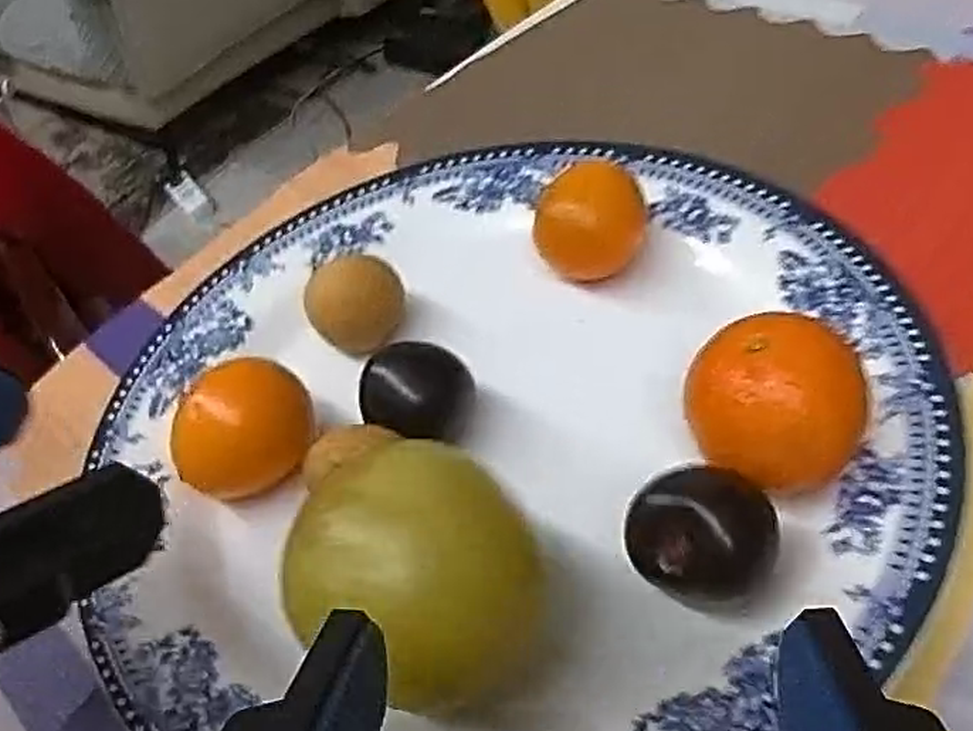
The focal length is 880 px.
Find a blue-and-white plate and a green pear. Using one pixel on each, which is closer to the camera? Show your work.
Blue-and-white plate: at (911, 409), depth ≈ 19.2 cm
Green pear: at (414, 574), depth ≈ 14.0 cm
Depths: 14.0 < 19.2
Closer: green pear
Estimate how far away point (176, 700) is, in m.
0.162
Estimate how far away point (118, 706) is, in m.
0.159
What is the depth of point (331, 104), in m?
1.883
